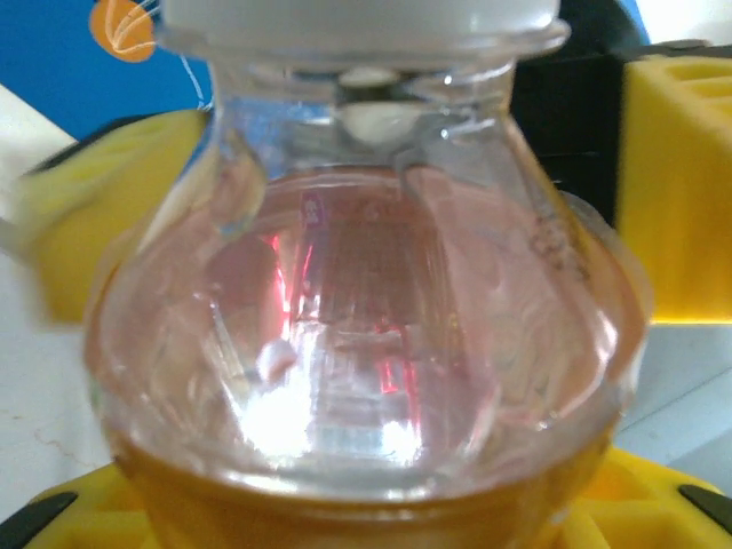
Question: Who's farther from the camera here, the surface at column 651, row 180 or the surface at column 153, row 76?
Answer: the surface at column 153, row 76

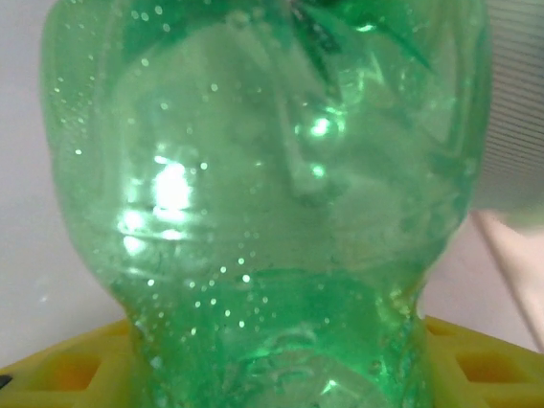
Question: Who's farther from the camera here, the surface at column 427, row 287 or the surface at column 528, row 330?
Answer: the surface at column 528, row 330

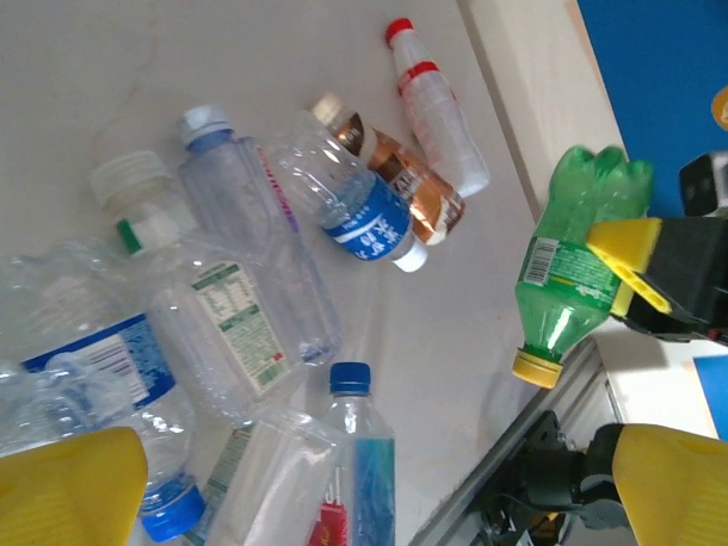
Question: Who's farther from the camera here, the surface at column 34, row 112 or the surface at column 319, row 175?
Answer: the surface at column 319, row 175

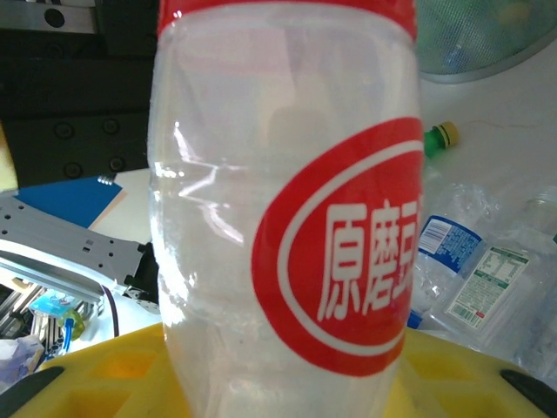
Question: Who's farther from the camera here, the surface at column 376, row 323 or the surface at column 451, row 162?
Answer: the surface at column 451, row 162

